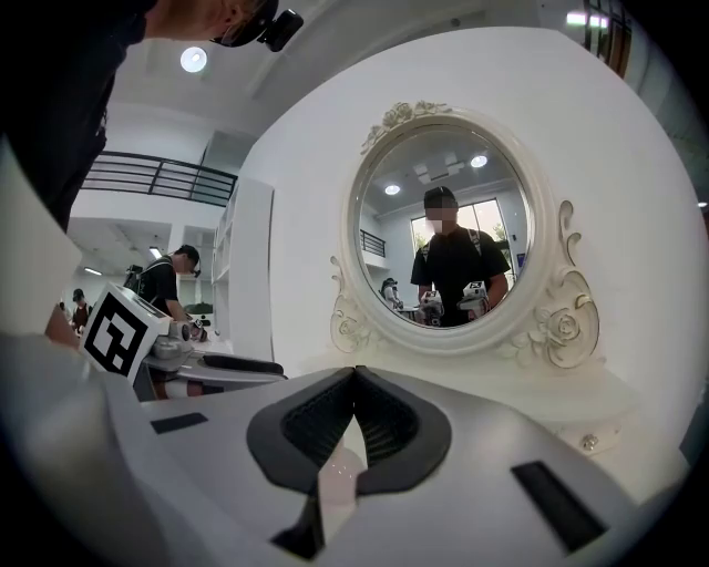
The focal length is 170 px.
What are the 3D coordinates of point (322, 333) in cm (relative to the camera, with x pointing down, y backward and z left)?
(17.3, -57.2, 11.1)

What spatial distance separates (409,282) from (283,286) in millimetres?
651

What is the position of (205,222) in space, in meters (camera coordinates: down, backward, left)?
(-1.047, -2.143, 2.476)

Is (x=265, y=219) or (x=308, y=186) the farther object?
(x=265, y=219)

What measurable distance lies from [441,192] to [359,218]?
0.802 ft

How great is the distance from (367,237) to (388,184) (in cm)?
17.1

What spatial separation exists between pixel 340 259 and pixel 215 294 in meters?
1.428

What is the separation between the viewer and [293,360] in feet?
2.376

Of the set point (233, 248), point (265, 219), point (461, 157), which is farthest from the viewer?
point (265, 219)

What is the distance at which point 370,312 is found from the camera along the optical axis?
0.422m

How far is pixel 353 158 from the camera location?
0.518m

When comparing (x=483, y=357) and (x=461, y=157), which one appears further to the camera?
(x=461, y=157)

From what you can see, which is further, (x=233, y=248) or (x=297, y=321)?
(x=233, y=248)

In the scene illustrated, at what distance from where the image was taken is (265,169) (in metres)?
1.269

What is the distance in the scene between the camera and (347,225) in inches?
19.18

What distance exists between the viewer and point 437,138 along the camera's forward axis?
346 mm

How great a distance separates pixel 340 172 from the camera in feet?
1.829

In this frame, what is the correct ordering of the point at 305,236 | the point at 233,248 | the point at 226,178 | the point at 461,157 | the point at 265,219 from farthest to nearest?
the point at 226,178 → the point at 265,219 → the point at 233,248 → the point at 305,236 → the point at 461,157

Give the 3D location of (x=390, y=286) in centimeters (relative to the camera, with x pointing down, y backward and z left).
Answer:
(0.4, -42.7, -9.3)

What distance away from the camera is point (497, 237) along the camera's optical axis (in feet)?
0.892

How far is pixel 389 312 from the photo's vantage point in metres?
0.408

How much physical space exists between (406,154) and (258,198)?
0.995m

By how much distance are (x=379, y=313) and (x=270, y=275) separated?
808 mm
